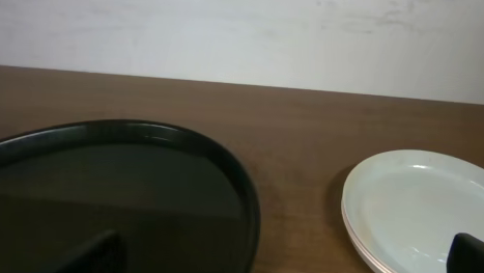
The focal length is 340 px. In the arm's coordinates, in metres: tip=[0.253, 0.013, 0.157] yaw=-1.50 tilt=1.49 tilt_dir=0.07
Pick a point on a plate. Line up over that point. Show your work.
Plate: at (423, 197)
Where the gripper would land: below the image
Gap right in the image: about 0.156 m
Gap up in the image: about 0.216 m
Image right, in the arm's axes = (cos(yaw), sin(yaw)) = (cos(-1.50), sin(-1.50)) = (0.071, -0.997)
Image up, in the arm's axes = (-sin(yaw), cos(yaw)) = (0.997, 0.071)
Move = gap right * image right + gap up * image up = 0.156 * (0.071, -0.997) + 0.216 * (0.997, 0.071) = (0.226, -0.140) m
New position = tip + move = (0.253, 0.013) + (0.226, -0.140) = (0.479, -0.127) m
Distance to move = sqrt(0.226^2 + (-0.140)^2) = 0.266 m
Lined up before moving (within 0.02 m)? 0.266 >= 0.02, so no
